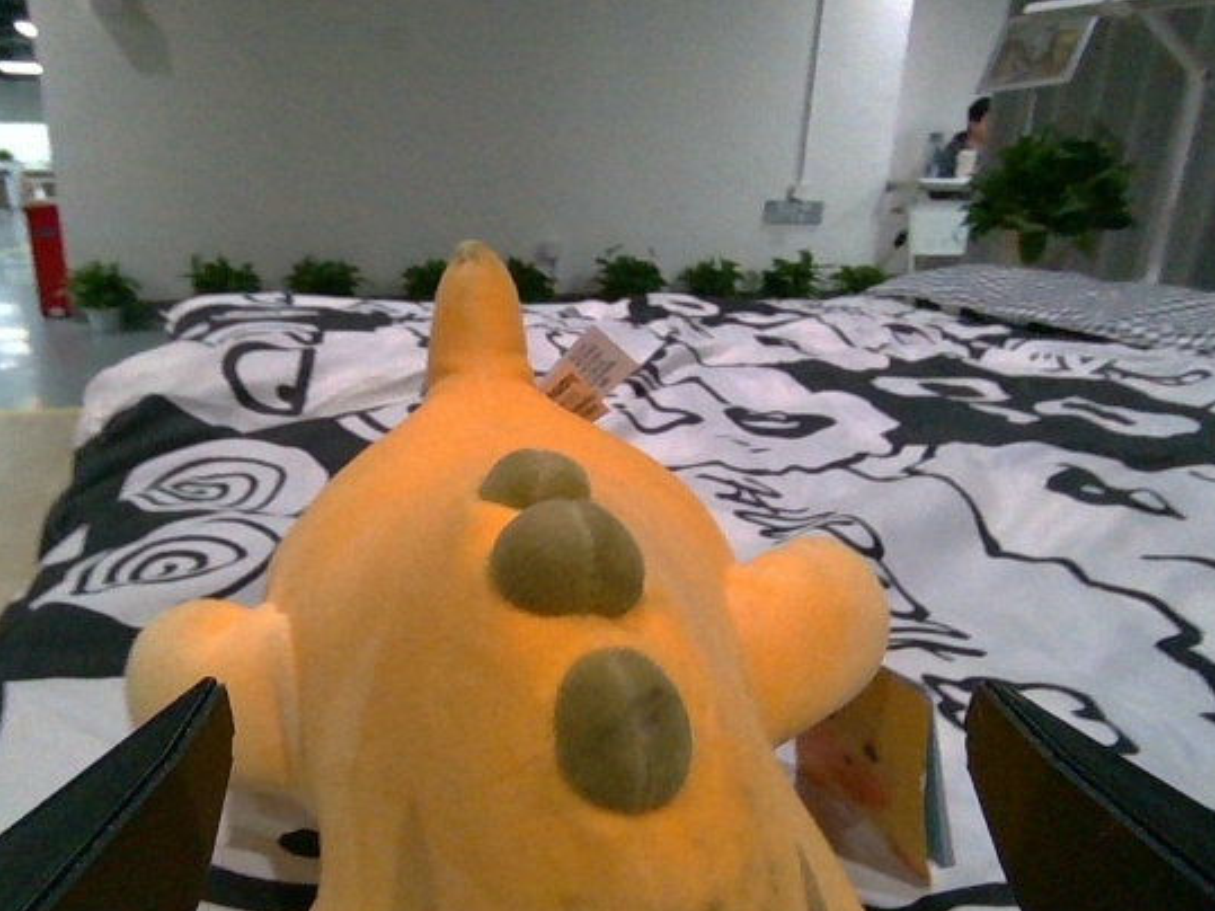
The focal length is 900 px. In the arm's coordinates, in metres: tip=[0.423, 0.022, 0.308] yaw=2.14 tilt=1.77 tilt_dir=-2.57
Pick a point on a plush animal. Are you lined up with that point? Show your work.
Plush animal: pixel (564, 641)
Spot straight below the gripper: (579, 849)
Error right in the image ≈ -0.002 m
Error up in the image ≈ 0.018 m
Image right, in the arm's axes = (cos(yaw), sin(yaw)) = (cos(2.14), sin(2.14)) = (-0.539, 0.842)
Image up, in the arm's axes = (-sin(yaw), cos(yaw)) = (-0.842, -0.539)
Move = error right * image right + error up * image up = -0.002 * (-0.539, 0.842) + 0.018 * (-0.842, -0.539) = (-0.014, -0.011) m
Goal = tip + move = (0.423, 0.022) + (-0.014, -0.011) = (0.409, 0.011) m
Length of the move = sqrt((-0.014)^2 + (-0.011)^2) = 0.018 m
Lined up (within 0.02 m)? 0.018 < 0.02, so yes
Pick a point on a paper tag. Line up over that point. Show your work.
Paper tag: pixel (587, 373)
Spot straight below the gripper: (579, 849)
Error right in the image ≈ 0.016 m
Error up in the image ≈ 0.206 m
Image right, in the arm's axes = (cos(yaw), sin(yaw)) = (cos(2.14), sin(2.14)) = (-0.539, 0.842)
Image up, in the arm's axes = (-sin(yaw), cos(yaw)) = (-0.842, -0.539)
Move = error right * image right + error up * image up = 0.016 * (-0.539, 0.842) + 0.206 * (-0.842, -0.539) = (-0.182, -0.098) m
Goal = tip + move = (0.423, 0.022) + (-0.182, -0.098) = (0.241, -0.076) m
Length of the move = sqrt((-0.182)^2 + (-0.098)^2) = 0.207 m
Lined up to begin with (within 0.02 m)? 0.207 >= 0.02, so no
